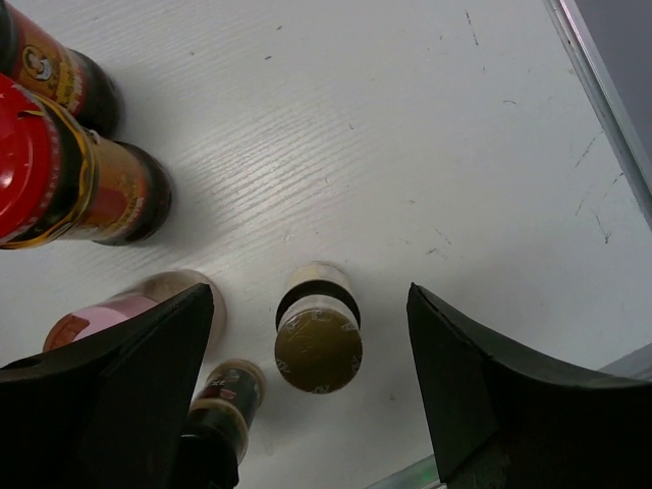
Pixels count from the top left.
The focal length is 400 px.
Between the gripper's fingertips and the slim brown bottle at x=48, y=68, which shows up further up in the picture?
the slim brown bottle at x=48, y=68
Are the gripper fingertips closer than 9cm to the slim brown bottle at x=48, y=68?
no
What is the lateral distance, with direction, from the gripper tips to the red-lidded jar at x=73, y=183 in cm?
left by 9.3
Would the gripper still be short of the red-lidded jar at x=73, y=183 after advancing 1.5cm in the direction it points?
yes
